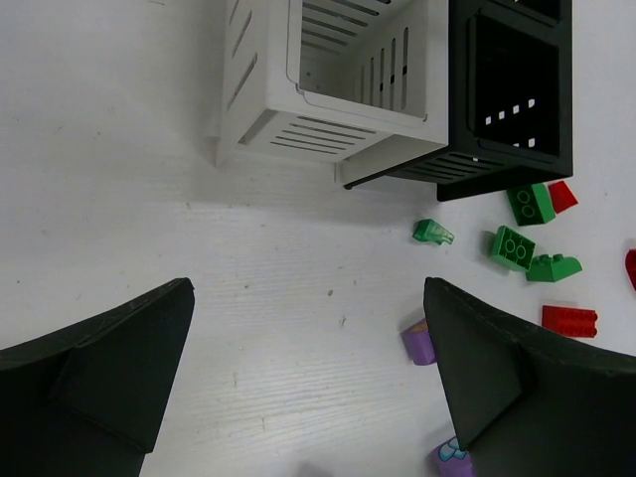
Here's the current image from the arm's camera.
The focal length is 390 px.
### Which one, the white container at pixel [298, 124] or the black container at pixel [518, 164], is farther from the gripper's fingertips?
The black container

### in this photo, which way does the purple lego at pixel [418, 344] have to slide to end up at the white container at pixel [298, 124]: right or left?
Left

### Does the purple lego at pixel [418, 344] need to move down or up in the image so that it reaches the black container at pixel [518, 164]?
Up

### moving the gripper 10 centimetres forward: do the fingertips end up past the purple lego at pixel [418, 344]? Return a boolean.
True

